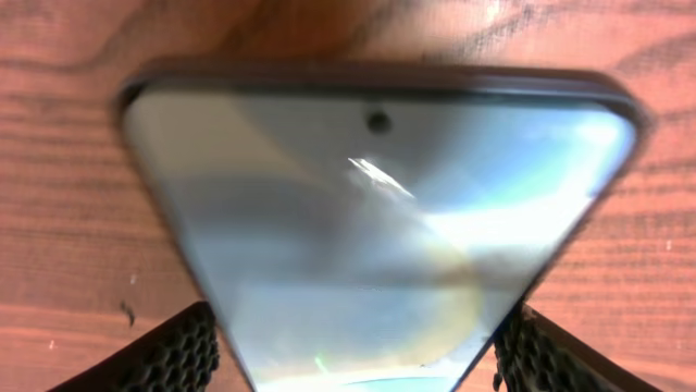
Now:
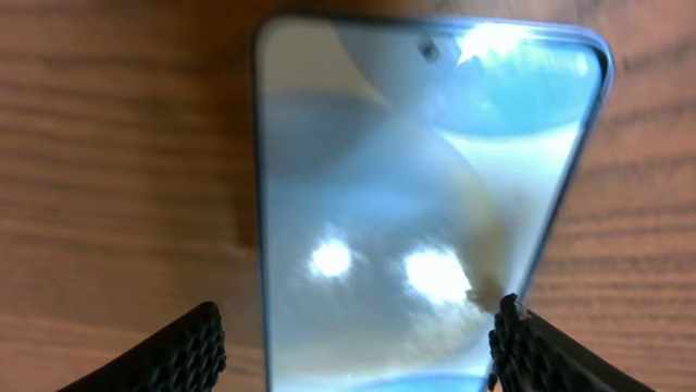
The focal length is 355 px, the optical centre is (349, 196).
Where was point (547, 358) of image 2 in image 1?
on the gripper
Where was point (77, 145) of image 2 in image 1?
out of view
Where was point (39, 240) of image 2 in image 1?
out of view
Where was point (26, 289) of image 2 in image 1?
out of view
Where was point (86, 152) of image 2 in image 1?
out of view
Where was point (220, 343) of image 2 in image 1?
on the gripper
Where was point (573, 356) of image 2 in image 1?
on the gripper
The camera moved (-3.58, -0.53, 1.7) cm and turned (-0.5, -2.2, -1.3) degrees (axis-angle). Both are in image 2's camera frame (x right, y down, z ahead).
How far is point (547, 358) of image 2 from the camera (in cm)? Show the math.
Same point in image 1: it moves with the camera, so can't triangulate
Depth: about 7.2 cm
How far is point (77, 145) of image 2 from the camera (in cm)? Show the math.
Same point in image 1: out of view, so can't triangulate
Depth: about 10.1 cm
